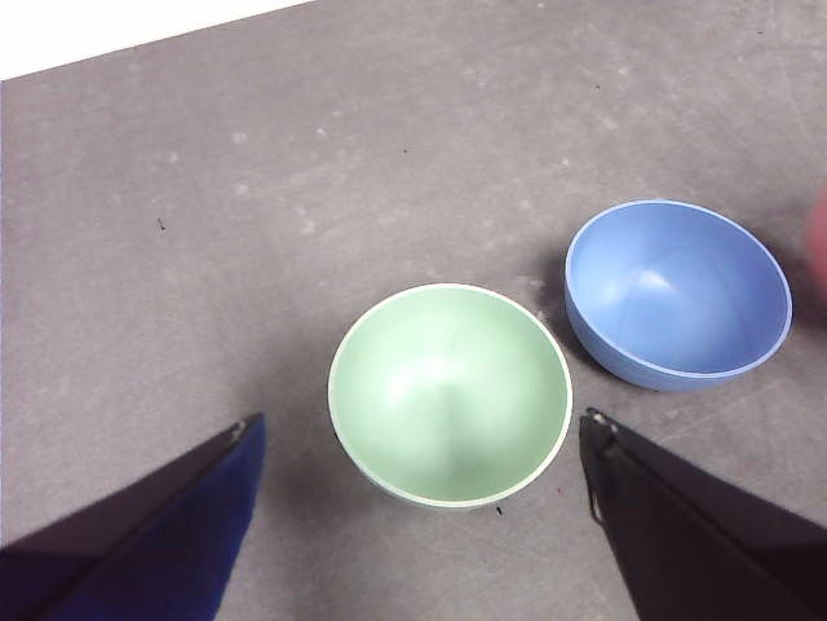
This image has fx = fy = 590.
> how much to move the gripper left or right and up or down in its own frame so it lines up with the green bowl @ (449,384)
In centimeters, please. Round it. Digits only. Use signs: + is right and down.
2, 13
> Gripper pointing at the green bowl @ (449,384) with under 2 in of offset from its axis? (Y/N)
N
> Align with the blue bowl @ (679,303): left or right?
right
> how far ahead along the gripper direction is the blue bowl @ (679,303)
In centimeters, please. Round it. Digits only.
32
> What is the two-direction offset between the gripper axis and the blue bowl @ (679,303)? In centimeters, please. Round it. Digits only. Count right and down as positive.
20, 8
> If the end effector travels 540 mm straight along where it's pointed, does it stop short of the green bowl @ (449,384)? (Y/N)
N
